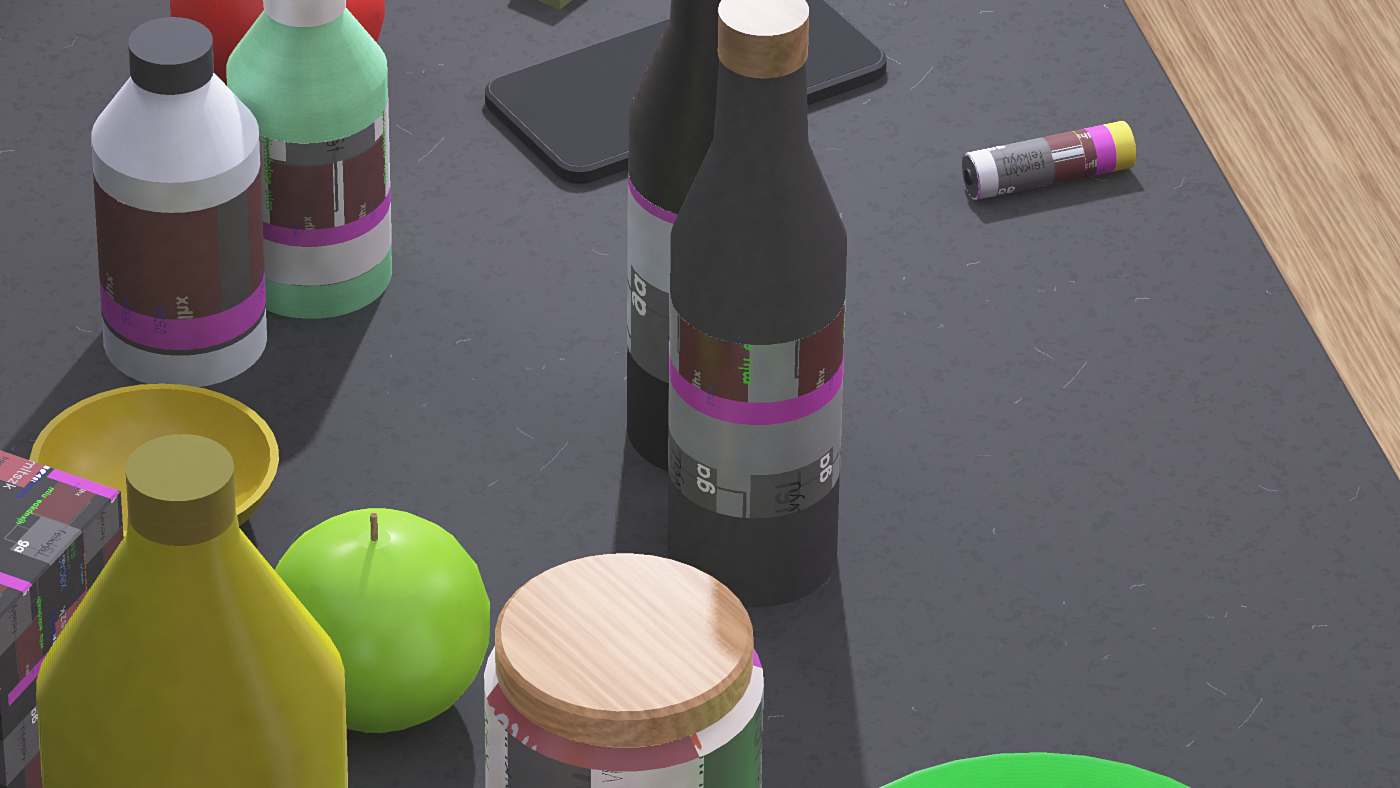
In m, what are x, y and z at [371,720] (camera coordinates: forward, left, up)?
(2.060, 0.110, -0.110)

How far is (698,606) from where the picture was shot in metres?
1.950

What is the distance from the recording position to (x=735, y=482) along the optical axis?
6.925ft

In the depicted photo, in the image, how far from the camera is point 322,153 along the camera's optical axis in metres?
2.229

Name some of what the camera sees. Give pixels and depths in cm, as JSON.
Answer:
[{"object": "bottle", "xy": [757, 328], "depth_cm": 207.0}]

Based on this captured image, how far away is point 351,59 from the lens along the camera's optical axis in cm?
222.3

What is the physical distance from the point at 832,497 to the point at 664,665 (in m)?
0.223

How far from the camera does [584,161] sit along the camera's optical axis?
7.681 feet

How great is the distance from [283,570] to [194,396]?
15.0 centimetres

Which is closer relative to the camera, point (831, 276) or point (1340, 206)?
point (831, 276)

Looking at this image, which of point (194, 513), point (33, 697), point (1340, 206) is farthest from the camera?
point (1340, 206)

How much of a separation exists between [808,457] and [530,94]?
0.316m

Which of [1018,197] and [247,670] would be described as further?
[1018,197]

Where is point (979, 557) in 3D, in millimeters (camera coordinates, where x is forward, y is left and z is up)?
(2167, -99, -58)

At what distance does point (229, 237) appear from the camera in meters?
2.207

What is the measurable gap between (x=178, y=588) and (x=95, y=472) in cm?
49.0

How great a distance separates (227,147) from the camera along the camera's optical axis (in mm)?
2190

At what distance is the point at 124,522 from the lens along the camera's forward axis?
2.171 meters
